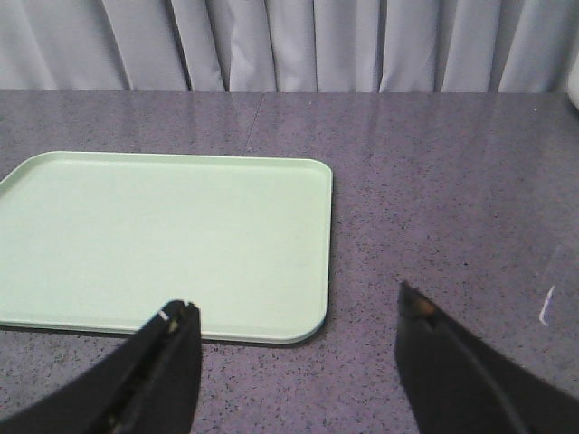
What distance lies between the tray at pixel 111,235 and the tips of the gripper?
Answer: The fingertips are 14.6 in from the tray at pixel 111,235.
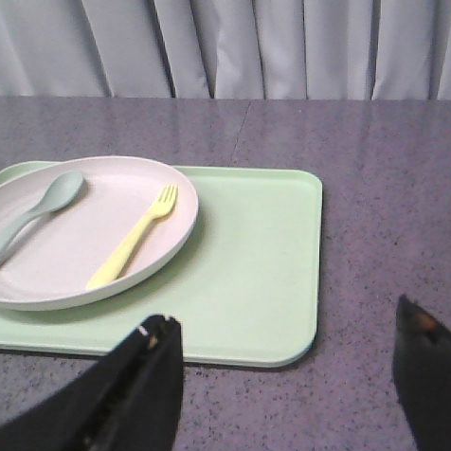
What distance lies between the plate at pixel 58,251 and the tips of the gripper?
Answer: The fingertips are 15.1 in from the plate at pixel 58,251.
